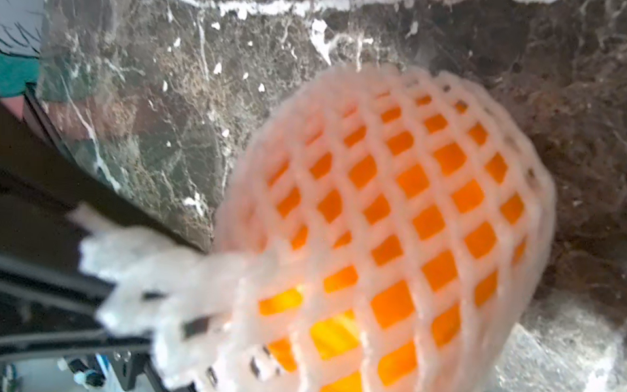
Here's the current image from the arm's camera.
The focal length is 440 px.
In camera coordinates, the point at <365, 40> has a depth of 17 centimeters.
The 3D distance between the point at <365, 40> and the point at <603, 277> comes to 12 centimeters.
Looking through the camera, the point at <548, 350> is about 13 centimeters away.
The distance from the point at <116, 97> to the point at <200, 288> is 35 centimeters.
